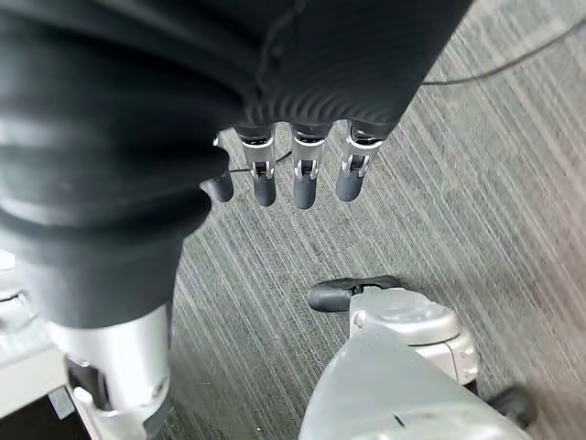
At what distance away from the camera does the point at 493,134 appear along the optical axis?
0.539m

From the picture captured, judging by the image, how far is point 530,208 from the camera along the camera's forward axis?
1.765ft

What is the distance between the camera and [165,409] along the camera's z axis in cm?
9.6

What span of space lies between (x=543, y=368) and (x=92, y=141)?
2.634 ft

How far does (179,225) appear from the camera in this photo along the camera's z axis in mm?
63

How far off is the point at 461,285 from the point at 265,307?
0.425 metres

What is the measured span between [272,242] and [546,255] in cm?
53.2

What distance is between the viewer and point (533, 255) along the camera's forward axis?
1.788 ft

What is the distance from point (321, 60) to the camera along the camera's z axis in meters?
0.062

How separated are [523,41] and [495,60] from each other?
5.2cm

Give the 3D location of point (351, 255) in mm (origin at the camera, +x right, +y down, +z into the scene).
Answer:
(156, 47, 635)

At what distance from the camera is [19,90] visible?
3.9 centimetres

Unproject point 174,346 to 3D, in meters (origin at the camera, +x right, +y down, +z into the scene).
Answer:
(-0.293, 0.313, 0.805)

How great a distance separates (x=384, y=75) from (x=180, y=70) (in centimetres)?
5.0

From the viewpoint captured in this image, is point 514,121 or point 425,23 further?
point 514,121

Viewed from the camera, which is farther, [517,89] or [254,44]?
[517,89]

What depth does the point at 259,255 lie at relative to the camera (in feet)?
2.280

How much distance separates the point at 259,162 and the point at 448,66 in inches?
22.60

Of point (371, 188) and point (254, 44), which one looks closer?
point (254, 44)

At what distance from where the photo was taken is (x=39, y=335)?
660 millimetres

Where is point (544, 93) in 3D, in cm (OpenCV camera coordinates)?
(47.0, -24.9, 51.3)
